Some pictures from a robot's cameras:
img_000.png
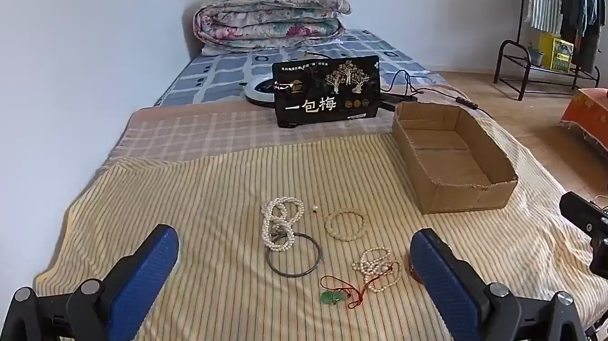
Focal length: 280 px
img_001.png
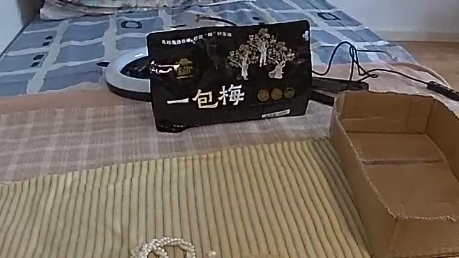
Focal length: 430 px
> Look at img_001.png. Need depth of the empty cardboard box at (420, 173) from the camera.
It's 0.476 m away.
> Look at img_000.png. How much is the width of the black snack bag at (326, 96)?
I'd say 0.140 m.
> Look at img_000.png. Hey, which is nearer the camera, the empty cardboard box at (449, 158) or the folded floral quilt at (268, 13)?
Should be the empty cardboard box.
